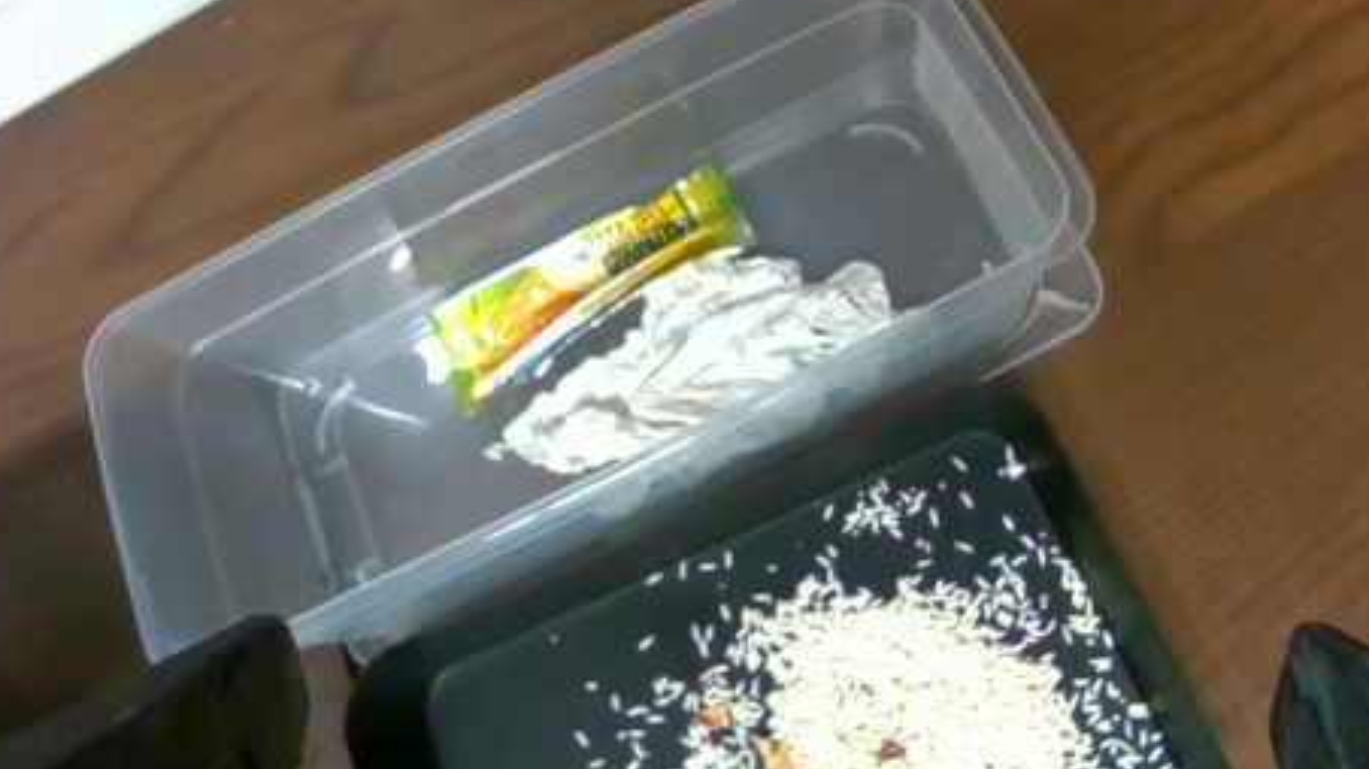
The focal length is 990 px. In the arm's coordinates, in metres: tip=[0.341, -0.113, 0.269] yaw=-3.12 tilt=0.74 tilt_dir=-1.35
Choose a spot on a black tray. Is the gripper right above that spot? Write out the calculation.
Black tray: at (470, 709)
Spot straight below the gripper: (919, 663)
Gap right in the picture ≈ -0.171 m
Gap up in the picture ≈ -0.018 m
Picture right, in the arm's axes = (cos(yaw), sin(yaw)) = (cos(-3.12), sin(-3.12)) = (-1.000, -0.022)
Picture up, in the arm's axes = (-sin(yaw), cos(yaw)) = (0.022, -1.000)
Move = gap right × picture right + gap up × picture up = -0.171 × (-1.000, -0.022) + (-0.018) × (0.022, -1.000) = (0.171, 0.022) m
New position = tip + move = (0.341, -0.113) + (0.171, 0.022) = (0.512, -0.091) m
Distance to move = √(0.171² + 0.022²) = 0.172 m
Lined up (within 0.02 m)? 0.172 ≥ 0.02, so no
